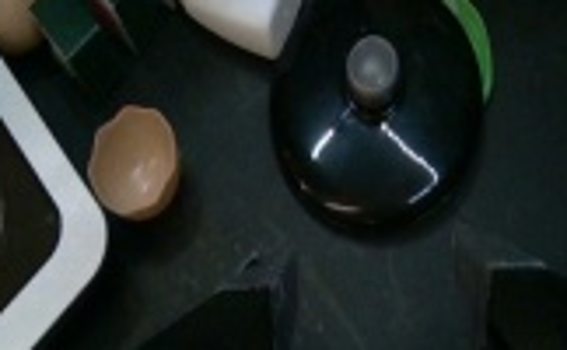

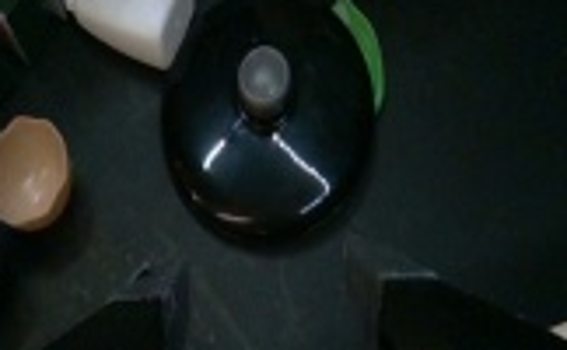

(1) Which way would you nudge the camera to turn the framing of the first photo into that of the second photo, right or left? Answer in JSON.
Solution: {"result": "right"}
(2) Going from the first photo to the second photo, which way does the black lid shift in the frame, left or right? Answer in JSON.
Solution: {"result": "left"}
